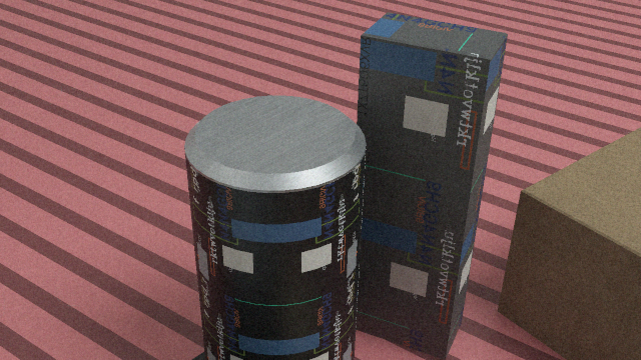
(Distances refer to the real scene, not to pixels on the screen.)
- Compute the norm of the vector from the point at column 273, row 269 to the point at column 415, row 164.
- 74 millimetres
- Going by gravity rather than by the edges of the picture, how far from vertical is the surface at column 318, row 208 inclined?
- 0 deg
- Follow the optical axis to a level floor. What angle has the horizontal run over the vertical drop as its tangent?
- 57 deg
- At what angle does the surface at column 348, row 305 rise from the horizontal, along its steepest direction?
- 90 deg
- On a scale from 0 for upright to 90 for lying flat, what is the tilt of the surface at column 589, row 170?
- 90 deg
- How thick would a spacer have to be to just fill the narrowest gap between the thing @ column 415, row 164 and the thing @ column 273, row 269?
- 8 millimetres
